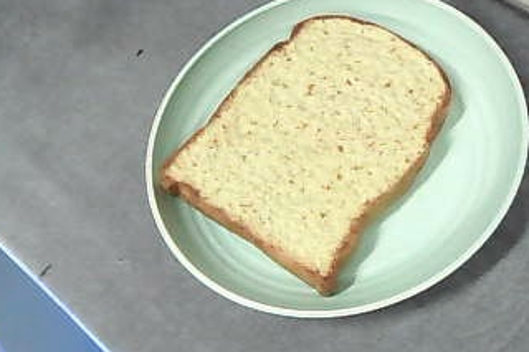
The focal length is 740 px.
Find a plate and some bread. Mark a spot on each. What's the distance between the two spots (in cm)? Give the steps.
Plate: at (460, 195), depth ≈ 38.4 cm
Bread: at (318, 141), depth ≈ 39.9 cm
Offset in the image plane ≈ 7.6 cm
Depth offset = 39.9 − 38.4 = 1.5 cm
Straight-line distance = √(offset in the image plane² + depth offset²) = √(7.6² + 1.5²) = 7.7 cm
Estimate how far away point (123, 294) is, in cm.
42.7
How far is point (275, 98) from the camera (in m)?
0.419
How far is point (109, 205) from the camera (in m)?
0.452
